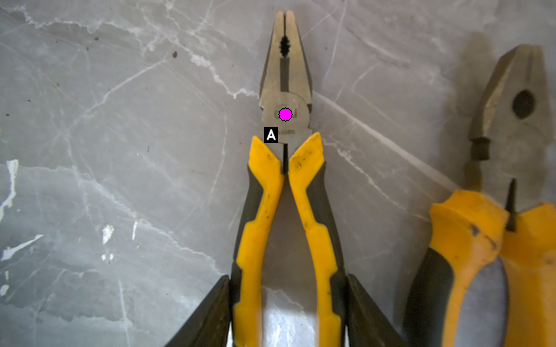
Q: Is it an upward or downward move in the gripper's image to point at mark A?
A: Up
